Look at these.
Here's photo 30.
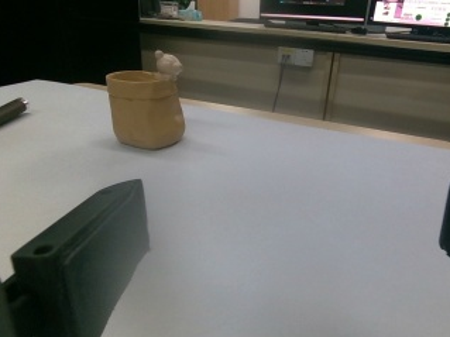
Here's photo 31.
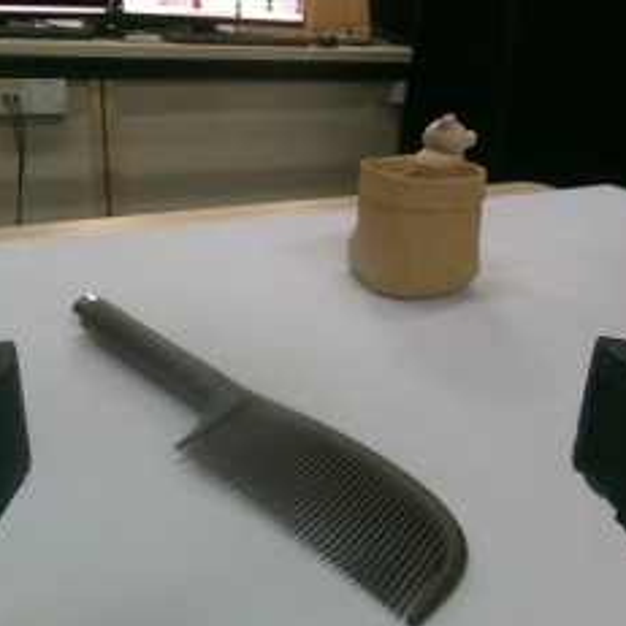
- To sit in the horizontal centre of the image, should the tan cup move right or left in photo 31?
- left
